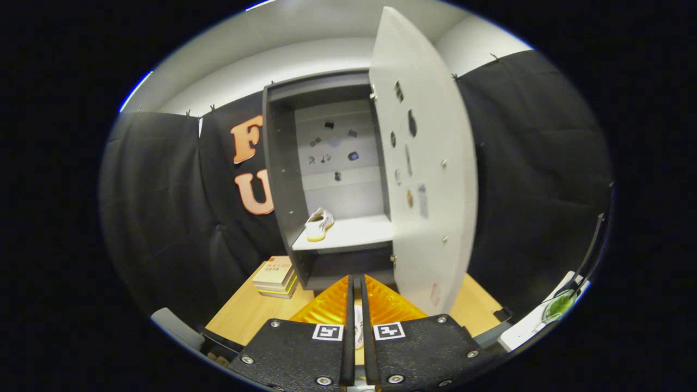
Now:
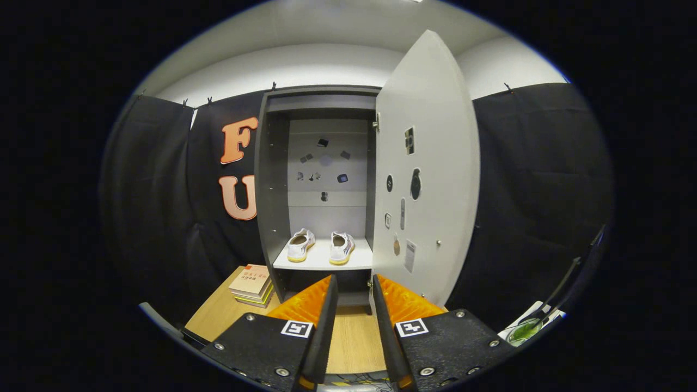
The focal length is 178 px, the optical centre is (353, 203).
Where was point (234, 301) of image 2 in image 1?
[258, 295]
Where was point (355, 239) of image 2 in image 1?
[373, 214]
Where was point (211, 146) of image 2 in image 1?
[222, 149]
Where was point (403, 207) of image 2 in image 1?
[407, 151]
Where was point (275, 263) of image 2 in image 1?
[295, 245]
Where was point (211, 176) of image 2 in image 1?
[226, 177]
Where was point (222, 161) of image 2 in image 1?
[235, 161]
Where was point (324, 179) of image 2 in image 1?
[336, 160]
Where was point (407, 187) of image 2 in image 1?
[406, 131]
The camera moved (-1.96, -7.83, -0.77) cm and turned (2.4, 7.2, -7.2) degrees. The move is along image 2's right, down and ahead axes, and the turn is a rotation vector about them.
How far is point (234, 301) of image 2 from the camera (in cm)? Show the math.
Same point in image 1: (258, 295)
Lens distortion: too large to triangulate
Estimated depth ~ 56.2 cm
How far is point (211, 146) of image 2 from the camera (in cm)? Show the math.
Same point in image 1: (222, 149)
Lens distortion: too large to triangulate
Estimated depth ~ 82.0 cm
